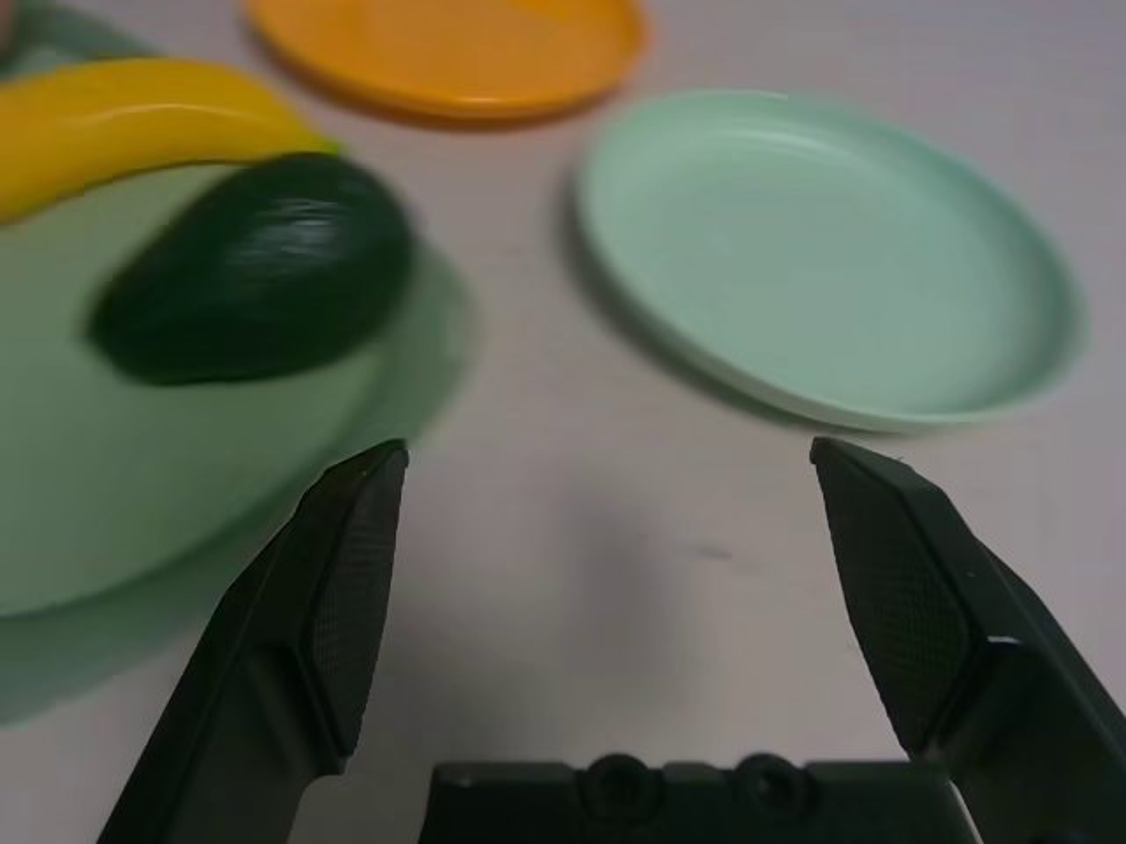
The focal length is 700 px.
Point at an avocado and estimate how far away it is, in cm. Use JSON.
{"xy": [266, 266], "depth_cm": 19.8}
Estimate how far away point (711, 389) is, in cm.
24.4
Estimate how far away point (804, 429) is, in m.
0.242
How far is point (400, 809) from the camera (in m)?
0.154
